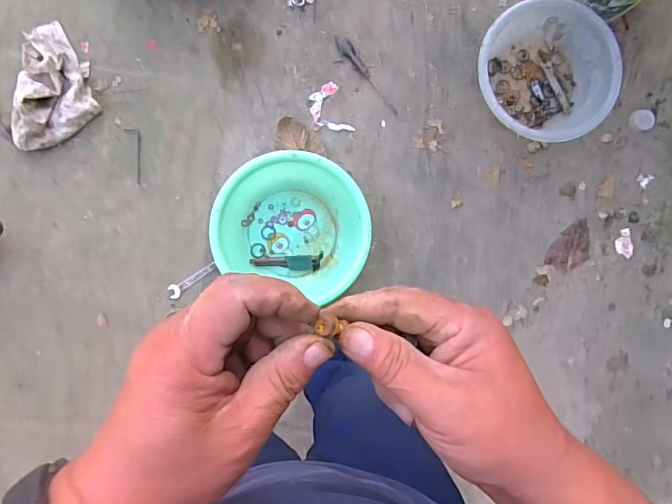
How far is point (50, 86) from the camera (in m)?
1.02
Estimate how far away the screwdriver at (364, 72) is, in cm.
116.2
